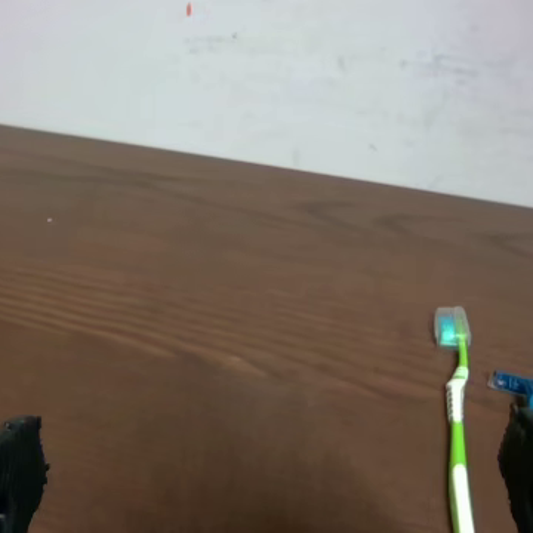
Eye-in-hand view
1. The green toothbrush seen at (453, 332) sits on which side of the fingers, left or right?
right
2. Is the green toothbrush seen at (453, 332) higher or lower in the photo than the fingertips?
higher
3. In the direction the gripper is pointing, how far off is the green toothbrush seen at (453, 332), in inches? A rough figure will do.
9
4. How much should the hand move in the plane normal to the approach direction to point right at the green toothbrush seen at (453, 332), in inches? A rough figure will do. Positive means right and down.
[6, 5]
